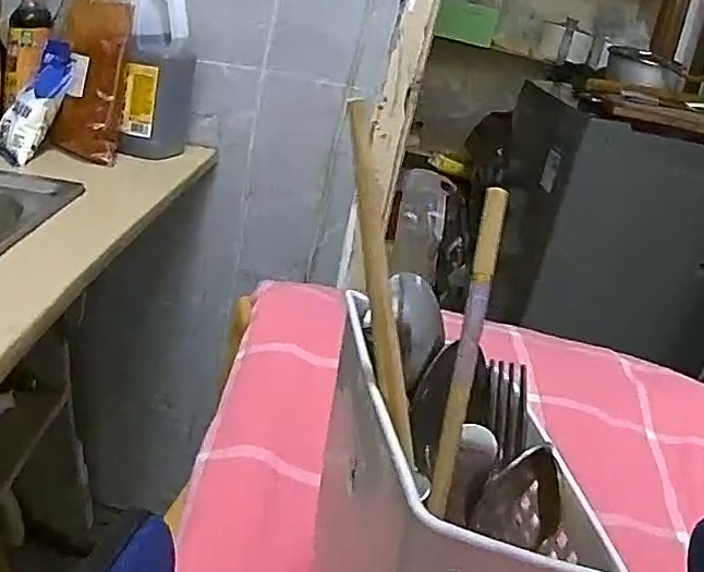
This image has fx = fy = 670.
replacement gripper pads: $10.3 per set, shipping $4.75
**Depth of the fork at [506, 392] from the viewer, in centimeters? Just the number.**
24.7

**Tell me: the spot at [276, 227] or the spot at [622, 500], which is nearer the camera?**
spot at [622, 500]

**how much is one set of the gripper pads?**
One set of gripper pads costs $10.3.

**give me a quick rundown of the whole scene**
It looks like a kitchen, with a light container of spoons, a fork and wooden-handled utensils on a pink-covered table. On the left there's a counter with bottles, bags and the edge of a sink, against a grey tiled wall. Through an opening on the right there's a dark grey cabinet-like appliance with cookware on top.

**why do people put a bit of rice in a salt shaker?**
The rice soaks up moisture so the salt doesn't clump.

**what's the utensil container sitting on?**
The utensil container is sitting on the table with the pink cloth.

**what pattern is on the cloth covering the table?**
White crossing lines, like a grid

